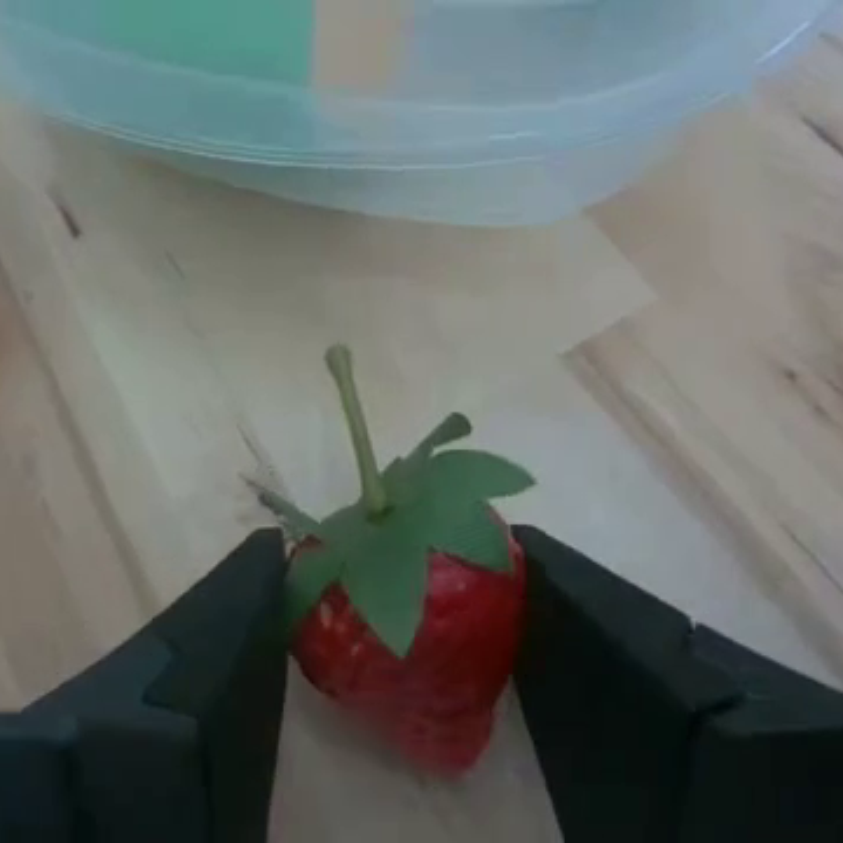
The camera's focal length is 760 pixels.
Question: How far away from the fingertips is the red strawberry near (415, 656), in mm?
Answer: 24 millimetres.

